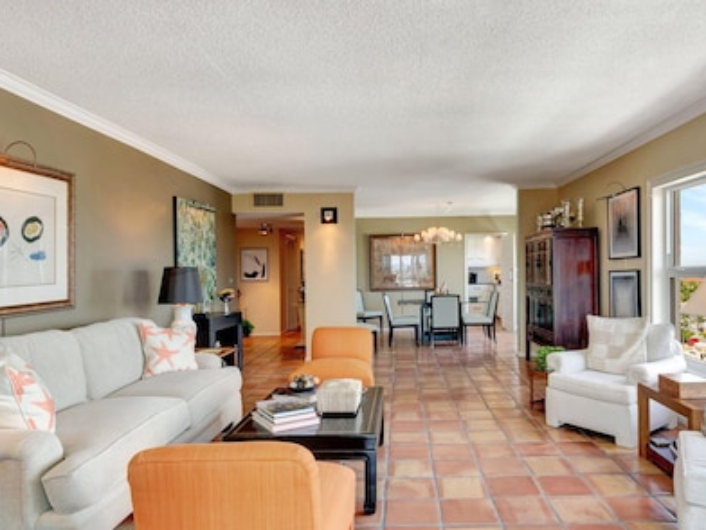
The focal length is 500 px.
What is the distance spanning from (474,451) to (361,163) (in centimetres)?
333

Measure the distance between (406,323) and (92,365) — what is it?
5.43 m

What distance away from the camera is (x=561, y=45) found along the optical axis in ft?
8.45

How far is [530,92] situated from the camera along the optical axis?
3285 millimetres

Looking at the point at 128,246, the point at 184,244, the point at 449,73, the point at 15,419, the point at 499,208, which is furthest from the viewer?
the point at 499,208

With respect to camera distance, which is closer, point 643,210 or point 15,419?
point 15,419

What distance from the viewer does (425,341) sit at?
8418 millimetres

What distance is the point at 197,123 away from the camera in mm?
4199

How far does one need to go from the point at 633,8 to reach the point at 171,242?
4.60 m

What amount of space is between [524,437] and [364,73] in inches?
108

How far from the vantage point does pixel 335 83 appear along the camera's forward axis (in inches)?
127

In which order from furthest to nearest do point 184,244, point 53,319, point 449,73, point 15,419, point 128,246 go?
point 184,244, point 128,246, point 53,319, point 449,73, point 15,419

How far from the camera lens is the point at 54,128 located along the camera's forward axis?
379 cm

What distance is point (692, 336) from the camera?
387cm

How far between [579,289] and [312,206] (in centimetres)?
384

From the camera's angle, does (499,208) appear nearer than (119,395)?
No

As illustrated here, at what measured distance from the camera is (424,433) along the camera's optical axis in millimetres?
3767

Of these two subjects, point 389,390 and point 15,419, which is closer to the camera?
point 15,419

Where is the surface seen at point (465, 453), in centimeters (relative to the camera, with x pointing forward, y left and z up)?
(330, -78, -128)

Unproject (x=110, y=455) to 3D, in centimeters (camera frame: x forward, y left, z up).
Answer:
(237, 107, -86)

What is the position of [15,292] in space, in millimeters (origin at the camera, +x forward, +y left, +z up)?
(3378, 2059, -180)

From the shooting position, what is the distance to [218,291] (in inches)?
263

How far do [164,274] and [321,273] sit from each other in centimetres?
287
